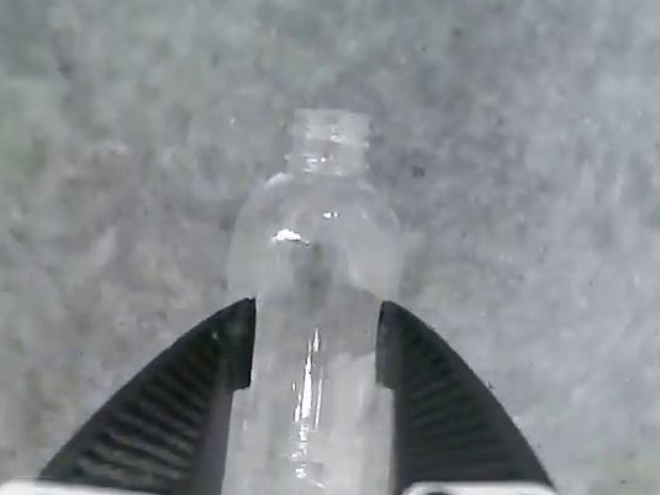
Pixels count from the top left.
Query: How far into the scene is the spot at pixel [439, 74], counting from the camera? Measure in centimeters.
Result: 16.2 centimeters.
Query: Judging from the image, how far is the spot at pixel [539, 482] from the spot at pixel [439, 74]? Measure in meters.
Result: 0.116 meters.
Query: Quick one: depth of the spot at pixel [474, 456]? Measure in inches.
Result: 3.5 inches.
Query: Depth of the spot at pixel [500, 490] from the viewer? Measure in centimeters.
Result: 8.0 centimeters.
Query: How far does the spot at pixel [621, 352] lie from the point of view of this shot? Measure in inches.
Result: 8.0 inches.
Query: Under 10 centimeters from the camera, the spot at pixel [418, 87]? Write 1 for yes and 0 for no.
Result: 0
